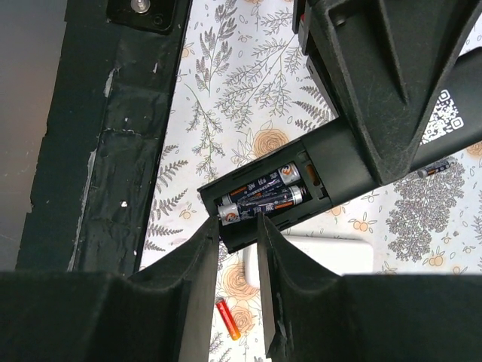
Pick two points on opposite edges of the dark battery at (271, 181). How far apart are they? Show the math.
Actual span ≈ 4.1 cm
Endpoints: (226, 204), (298, 169)
Span in the image = √((298 - 226)² + (204 - 169)²) = 80 px
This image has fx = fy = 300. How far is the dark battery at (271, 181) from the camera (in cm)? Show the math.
Distance from the camera = focal length × actual span / span in the image = 300 × 4.1 / 80 = 15.4 cm
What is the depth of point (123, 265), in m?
0.31
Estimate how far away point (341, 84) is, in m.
0.13
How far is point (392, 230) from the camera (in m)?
0.33
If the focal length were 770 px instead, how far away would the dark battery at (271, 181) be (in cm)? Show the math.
Distance from the camera = focal length × actual span / span in the image = 770 × 4.1 / 80 = 39.5 cm
